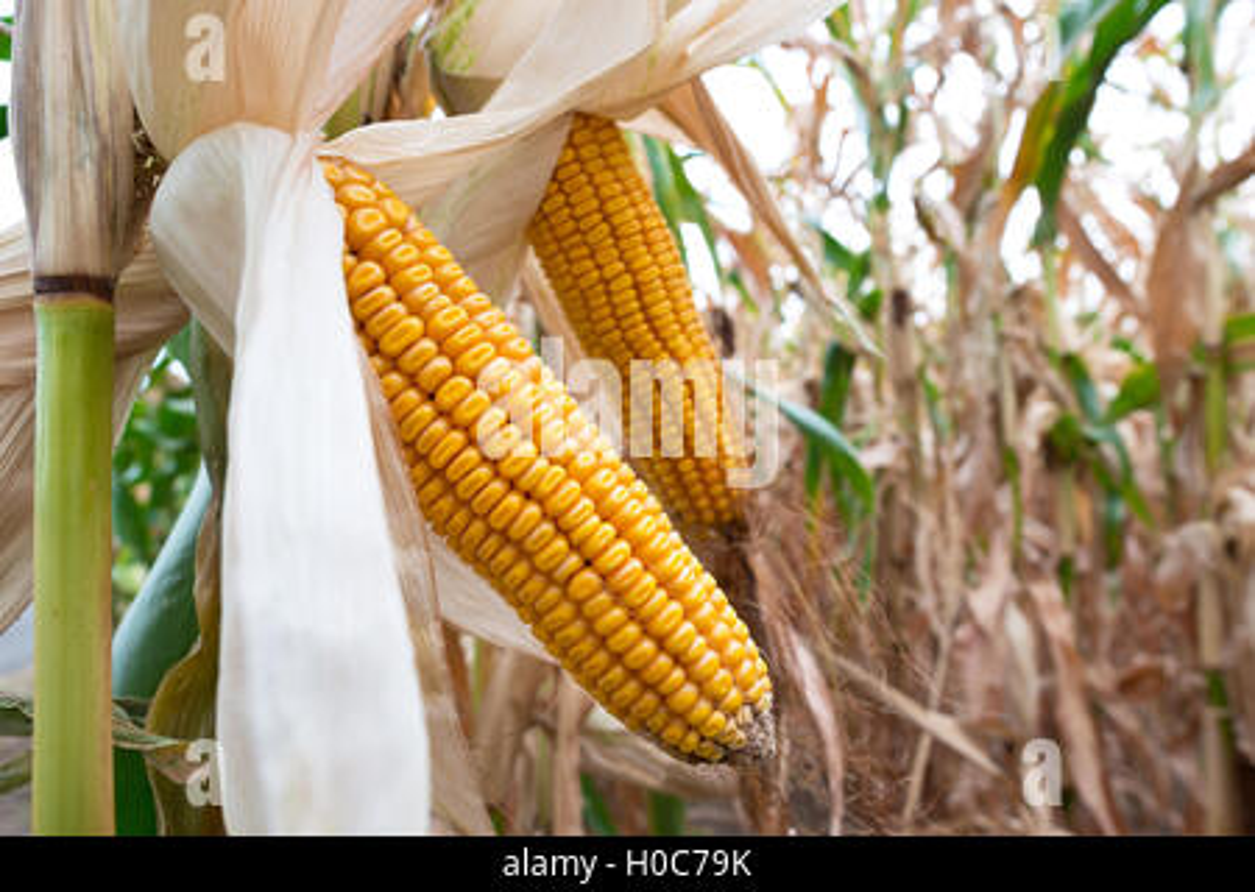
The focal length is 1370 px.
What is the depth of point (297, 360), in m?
0.280
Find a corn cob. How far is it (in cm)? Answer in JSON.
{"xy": [542, 494], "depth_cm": 32.4}
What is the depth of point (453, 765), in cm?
31.4
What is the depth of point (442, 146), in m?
0.377
